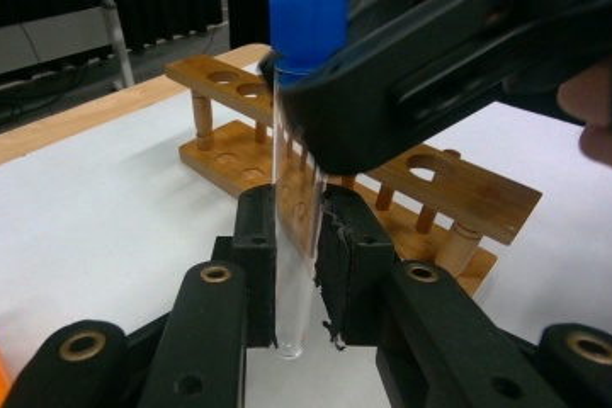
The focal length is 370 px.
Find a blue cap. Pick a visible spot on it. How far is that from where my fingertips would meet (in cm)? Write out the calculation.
Where the fingertips would meet: at (293, 229), depth ≈ 11.4 cm
Blue cap: at (308, 21), depth ≈ 6.3 cm
Forward = object depth − fingertip depth = 6.3 − 11.4 = -5.1 cm
Right of the fingertips ≈ -0.2 cm
Down from the fingertips ≈ -3.9 cm
Straight-line distance = √(forward² + right² + down²) = √((-5.1)² + (-0.2)² + (-3.9)²) = 6.4 cm
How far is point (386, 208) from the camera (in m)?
0.256
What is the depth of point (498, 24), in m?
0.070
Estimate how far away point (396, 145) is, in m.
0.081
